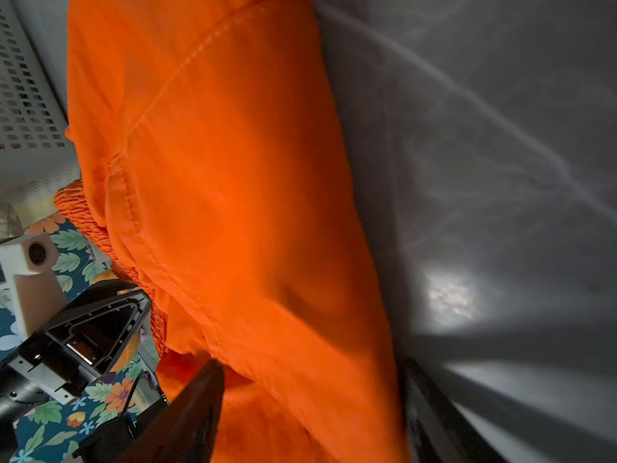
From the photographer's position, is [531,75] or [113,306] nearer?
[531,75]

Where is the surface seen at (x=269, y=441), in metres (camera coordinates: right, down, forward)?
(-0.020, 0.100, 0.134)

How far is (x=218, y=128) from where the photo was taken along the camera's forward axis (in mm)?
70

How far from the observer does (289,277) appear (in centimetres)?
8.5

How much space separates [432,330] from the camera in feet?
0.284

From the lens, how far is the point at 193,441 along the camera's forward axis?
0.076 meters

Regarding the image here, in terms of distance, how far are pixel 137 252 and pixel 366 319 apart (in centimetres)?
13.3

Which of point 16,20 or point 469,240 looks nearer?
point 469,240

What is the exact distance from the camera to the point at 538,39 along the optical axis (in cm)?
4.8

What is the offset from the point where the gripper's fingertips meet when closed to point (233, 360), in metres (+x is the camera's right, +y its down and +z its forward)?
(-0.039, 0.017, 0.045)

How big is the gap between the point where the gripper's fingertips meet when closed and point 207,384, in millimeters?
34

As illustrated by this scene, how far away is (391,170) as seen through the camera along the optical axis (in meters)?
0.075

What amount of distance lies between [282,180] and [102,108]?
12.8 cm

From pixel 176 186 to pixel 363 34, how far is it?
7.5cm

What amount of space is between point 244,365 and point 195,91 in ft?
0.393

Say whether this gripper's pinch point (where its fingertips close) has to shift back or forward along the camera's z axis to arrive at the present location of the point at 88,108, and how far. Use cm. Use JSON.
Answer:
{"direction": "forward", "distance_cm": 4.3}

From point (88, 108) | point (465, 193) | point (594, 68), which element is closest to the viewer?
point (594, 68)

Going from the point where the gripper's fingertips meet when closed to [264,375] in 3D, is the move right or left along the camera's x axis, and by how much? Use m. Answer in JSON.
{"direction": "left", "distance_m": 0.020}

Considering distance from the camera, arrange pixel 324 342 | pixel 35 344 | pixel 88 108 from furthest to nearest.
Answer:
pixel 35 344, pixel 88 108, pixel 324 342

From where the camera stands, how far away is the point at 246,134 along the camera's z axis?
6.7 centimetres

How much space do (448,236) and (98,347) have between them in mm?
314

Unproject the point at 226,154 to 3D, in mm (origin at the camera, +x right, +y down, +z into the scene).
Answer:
(-23, -21, 72)

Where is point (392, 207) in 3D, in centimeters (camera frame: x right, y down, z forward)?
(2.6, -0.7, 8.0)

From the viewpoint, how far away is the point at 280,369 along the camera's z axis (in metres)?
0.113

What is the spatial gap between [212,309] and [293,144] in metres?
0.093

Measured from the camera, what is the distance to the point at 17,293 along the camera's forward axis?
0.758ft

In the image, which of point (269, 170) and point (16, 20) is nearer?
point (269, 170)
